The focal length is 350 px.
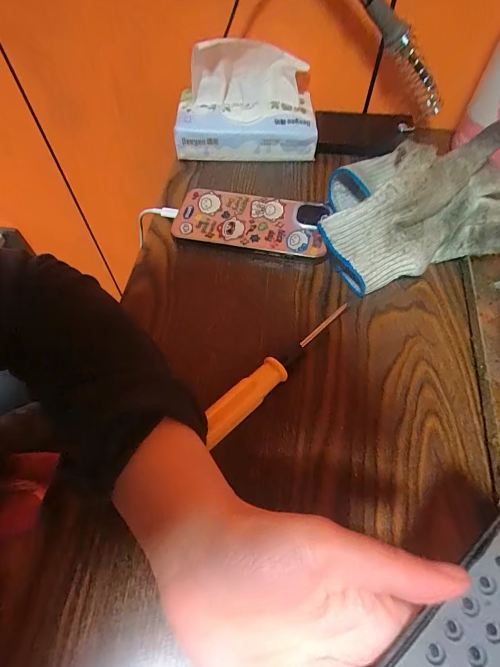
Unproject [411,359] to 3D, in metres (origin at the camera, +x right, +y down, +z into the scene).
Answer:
(0.121, 0.020, 0.264)

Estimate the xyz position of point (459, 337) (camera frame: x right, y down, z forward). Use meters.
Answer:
(0.161, 0.003, 0.272)

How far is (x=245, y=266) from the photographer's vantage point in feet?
1.020

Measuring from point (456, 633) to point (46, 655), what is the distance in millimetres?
192

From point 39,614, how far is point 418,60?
50.4cm

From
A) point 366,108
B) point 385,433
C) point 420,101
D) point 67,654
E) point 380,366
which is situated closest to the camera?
point 67,654

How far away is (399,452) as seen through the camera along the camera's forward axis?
0.230 meters

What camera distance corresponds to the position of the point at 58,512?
0.687 feet

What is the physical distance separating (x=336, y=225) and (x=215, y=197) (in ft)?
0.417

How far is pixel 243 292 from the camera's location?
11.95 inches

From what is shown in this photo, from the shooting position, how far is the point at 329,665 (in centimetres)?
13.8

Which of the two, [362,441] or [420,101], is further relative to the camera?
[420,101]

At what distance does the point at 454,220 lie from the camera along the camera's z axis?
0.977 ft

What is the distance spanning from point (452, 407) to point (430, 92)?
1.018 ft

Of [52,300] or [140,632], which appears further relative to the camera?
[52,300]

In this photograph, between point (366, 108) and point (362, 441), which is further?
point (366, 108)

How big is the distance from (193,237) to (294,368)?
0.499 ft

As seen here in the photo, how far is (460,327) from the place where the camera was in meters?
0.276

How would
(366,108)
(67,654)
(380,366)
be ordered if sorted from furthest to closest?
(366,108)
(380,366)
(67,654)

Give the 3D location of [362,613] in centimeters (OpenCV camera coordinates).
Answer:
(4.3, 10.7, 13.6)

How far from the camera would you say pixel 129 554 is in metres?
0.200

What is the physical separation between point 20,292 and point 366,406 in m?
0.246

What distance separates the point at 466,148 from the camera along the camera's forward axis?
29.0 cm
